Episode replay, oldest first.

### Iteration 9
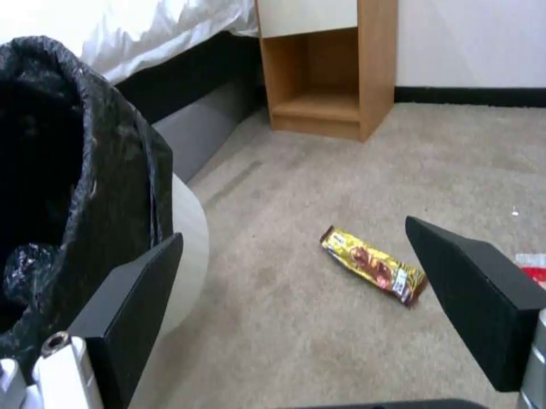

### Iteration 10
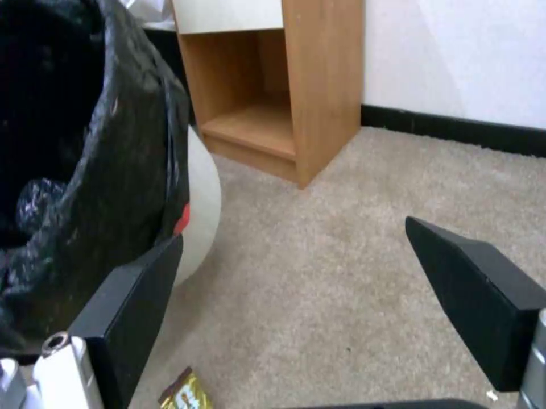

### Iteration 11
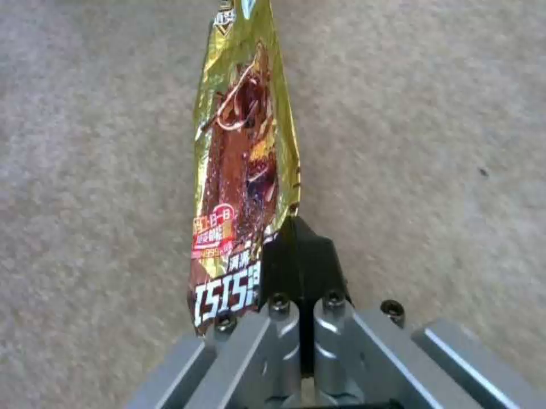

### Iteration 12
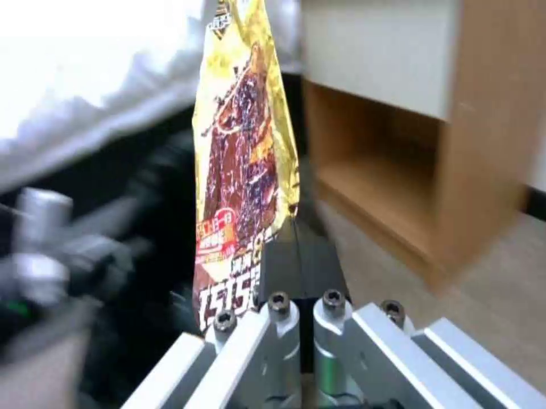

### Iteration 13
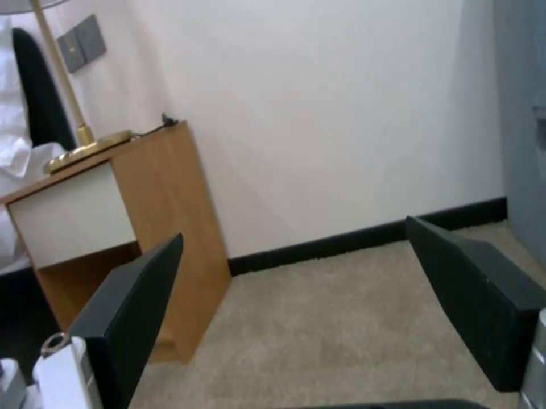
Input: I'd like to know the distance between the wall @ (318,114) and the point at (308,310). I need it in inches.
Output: 15.7
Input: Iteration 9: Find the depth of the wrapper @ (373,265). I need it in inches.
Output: 20.9
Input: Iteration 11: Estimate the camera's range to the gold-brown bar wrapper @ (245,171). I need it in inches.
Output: 5.6
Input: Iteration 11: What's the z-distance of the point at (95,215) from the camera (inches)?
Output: 6.9
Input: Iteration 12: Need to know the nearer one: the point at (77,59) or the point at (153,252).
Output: point at (153,252)
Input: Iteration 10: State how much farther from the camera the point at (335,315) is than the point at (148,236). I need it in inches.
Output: 6.1
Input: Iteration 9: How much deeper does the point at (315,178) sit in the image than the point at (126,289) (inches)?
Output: 28.9
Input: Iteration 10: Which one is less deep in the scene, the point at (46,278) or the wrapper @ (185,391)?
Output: point at (46,278)
